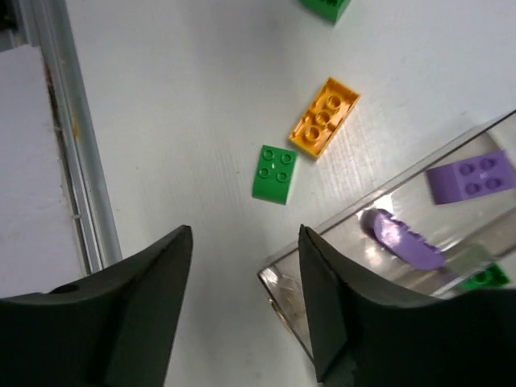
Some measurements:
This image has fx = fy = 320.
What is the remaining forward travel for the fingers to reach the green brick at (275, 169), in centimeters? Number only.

11.1

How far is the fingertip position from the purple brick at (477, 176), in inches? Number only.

8.2

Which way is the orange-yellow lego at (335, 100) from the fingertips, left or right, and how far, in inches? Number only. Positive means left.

-2.8

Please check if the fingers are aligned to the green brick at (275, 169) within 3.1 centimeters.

nope

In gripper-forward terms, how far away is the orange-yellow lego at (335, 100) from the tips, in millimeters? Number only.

154

